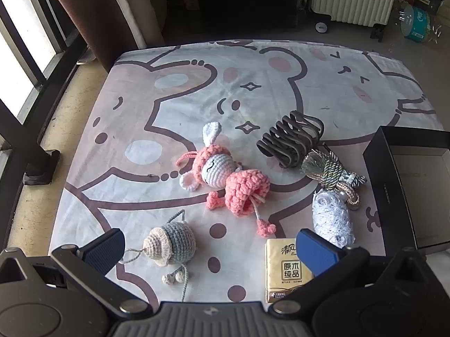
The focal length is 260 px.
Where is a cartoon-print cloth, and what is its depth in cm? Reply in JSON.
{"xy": [157, 98], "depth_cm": 45.8}
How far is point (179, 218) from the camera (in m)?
0.34
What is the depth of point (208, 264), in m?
0.30
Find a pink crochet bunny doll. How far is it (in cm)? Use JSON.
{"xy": [215, 168], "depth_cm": 31.3}
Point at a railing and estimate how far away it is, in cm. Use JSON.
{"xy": [22, 160], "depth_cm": 39.1}
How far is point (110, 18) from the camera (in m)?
0.44
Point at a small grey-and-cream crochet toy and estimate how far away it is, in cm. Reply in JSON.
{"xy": [169, 244], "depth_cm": 26.7}
